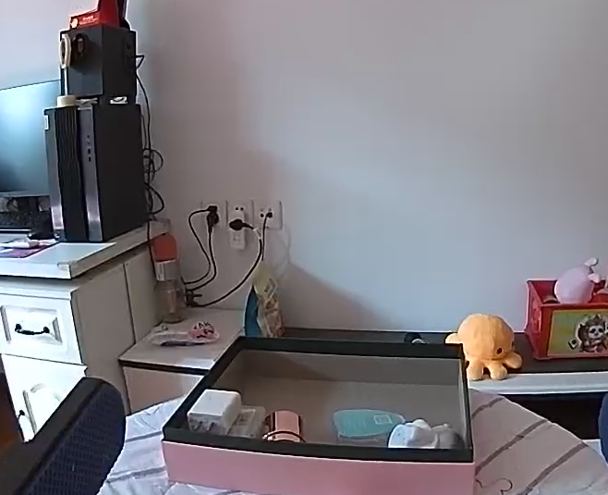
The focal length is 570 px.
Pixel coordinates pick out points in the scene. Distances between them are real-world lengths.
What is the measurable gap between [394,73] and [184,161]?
26.54 inches

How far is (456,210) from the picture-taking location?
61.19 inches

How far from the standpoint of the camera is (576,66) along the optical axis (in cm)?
140.3

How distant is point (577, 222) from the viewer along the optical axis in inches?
58.52

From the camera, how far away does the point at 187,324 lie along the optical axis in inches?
64.42

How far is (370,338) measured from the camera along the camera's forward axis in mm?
1593

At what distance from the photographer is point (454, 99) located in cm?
149.6

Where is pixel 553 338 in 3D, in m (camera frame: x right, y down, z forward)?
(0.642, 0.241, 1.365)

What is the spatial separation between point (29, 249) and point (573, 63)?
61.85 inches

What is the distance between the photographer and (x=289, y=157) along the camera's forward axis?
1.623 metres

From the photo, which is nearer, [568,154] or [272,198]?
[568,154]

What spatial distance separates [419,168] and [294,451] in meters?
1.205

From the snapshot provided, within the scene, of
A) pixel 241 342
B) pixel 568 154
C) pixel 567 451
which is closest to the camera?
pixel 567 451

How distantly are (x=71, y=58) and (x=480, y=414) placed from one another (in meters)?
1.342

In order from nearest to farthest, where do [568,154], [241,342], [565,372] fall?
[241,342]
[565,372]
[568,154]

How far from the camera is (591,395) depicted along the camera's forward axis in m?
1.198

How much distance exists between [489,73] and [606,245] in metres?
0.602

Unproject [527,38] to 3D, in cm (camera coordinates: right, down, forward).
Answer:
(61.2, -57.9, 141.8)

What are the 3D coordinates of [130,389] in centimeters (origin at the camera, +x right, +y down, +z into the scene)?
(-47.2, 38.2, 146.4)

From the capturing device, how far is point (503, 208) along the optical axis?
5.001 feet

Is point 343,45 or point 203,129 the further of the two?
point 203,129

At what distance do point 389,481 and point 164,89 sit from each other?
4.845 ft
